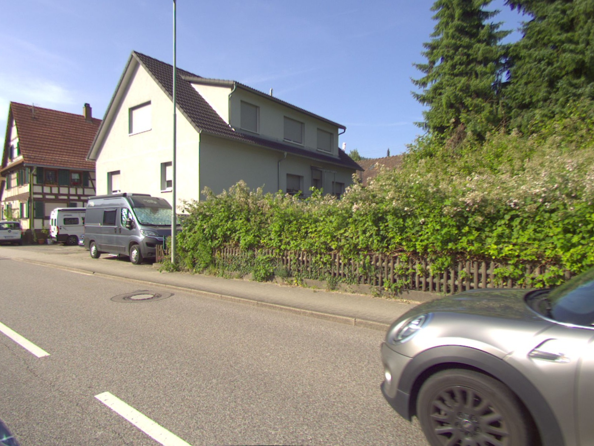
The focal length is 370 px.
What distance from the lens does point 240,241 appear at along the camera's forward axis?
9281 mm

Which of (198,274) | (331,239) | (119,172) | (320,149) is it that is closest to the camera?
(331,239)

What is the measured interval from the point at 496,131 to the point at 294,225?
9.13m

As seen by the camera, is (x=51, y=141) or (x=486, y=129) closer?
(x=486, y=129)

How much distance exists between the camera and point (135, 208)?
1296 cm

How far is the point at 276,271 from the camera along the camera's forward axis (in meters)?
8.47

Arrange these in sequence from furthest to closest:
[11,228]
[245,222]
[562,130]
[11,228]
[562,130]
[245,222]

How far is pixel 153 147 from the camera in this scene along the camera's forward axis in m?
16.3

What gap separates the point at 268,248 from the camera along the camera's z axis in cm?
872

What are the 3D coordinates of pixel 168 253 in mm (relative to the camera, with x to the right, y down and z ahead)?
(-3989, 913, 11244)

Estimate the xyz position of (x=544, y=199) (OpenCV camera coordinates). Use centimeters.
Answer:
(374, -35, 591)

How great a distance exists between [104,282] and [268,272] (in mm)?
4771

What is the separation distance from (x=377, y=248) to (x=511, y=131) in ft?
29.8

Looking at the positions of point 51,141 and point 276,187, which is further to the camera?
point 51,141

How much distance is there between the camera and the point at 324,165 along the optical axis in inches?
876

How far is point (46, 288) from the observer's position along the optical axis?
8759 millimetres

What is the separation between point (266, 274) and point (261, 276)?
0.10m

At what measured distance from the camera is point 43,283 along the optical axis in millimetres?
9609

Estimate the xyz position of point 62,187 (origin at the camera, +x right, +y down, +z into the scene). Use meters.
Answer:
(-18.39, -2.67, 27.80)

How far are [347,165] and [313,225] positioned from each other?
1654cm

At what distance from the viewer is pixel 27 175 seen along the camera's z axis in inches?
1035

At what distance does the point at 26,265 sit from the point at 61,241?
12.0 m

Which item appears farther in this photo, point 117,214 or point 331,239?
point 117,214
